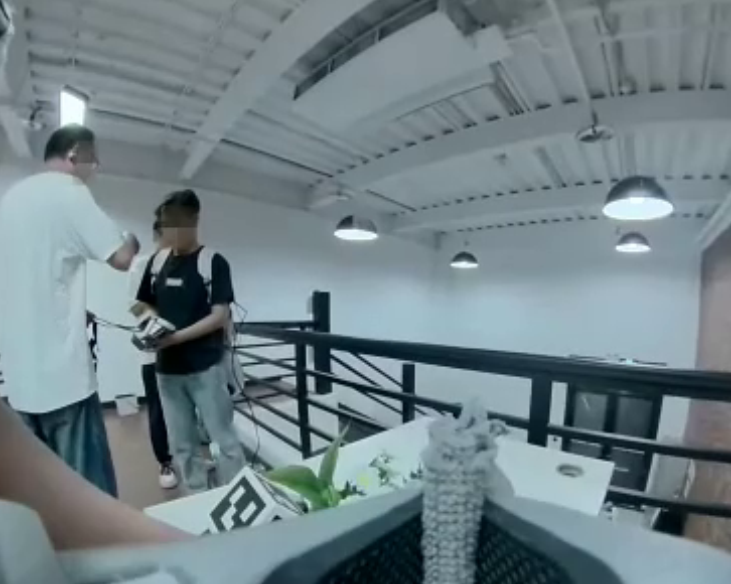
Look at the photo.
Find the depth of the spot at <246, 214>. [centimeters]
434.4 cm.
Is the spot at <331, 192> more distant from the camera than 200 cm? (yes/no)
Yes.
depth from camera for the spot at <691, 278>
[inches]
137.0 in.
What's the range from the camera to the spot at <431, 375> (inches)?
260.2 in.
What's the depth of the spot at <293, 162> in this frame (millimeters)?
4161 mm.
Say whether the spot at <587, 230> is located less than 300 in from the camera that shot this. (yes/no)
Yes.
